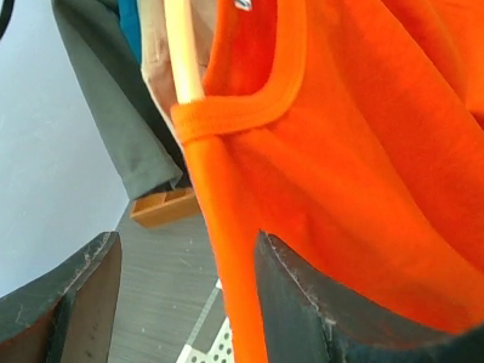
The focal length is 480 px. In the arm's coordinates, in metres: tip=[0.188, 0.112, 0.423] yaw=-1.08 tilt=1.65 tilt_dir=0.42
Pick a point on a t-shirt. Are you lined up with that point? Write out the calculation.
T-shirt: at (385, 124)
Where the gripper would land if lowered vertically: (235, 280)
Offset right in the image ≈ 0.057 m
Offset up in the image ≈ 0.122 m
Image right, in the arm's axes = (cos(yaw), sin(yaw)) = (cos(-1.08), sin(-1.08)) = (0.471, -0.882)
Image up, in the arm's axes = (-sin(yaw), cos(yaw)) = (0.882, 0.471)
Move = offset right × image right + offset up × image up = 0.057 × (0.471, -0.882) + 0.122 × (0.882, 0.471) = (0.134, 0.007) m
New position = tip + move = (0.188, 0.112) + (0.134, 0.007) = (0.322, 0.119) m
Length of the move = √(0.134² + 0.007²) = 0.134 m
Lined up (within 0.02 m)? 0.134 ≥ 0.02, so no
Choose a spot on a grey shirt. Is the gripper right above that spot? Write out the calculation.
Grey shirt: at (147, 158)
Where the gripper would land if lowered vertically: (235, 280)
Offset right in the image ≈ -0.092 m
Offset up in the image ≈ 0.165 m
Image right, in the arm's axes = (cos(yaw), sin(yaw)) = (cos(-1.08), sin(-1.08)) = (0.471, -0.882)
Image up, in the arm's axes = (-sin(yaw), cos(yaw)) = (0.882, 0.471)
Move = offset right × image right + offset up × image up = -0.092 × (0.471, -0.882) + 0.165 × (0.882, 0.471) = (0.102, 0.159) m
New position = tip + move = (0.188, 0.112) + (0.102, 0.159) = (0.290, 0.271) m
Length of the move = √(0.102² + 0.159²) = 0.189 m
Lined up (within 0.02 m)? 0.189 ≥ 0.02, so no
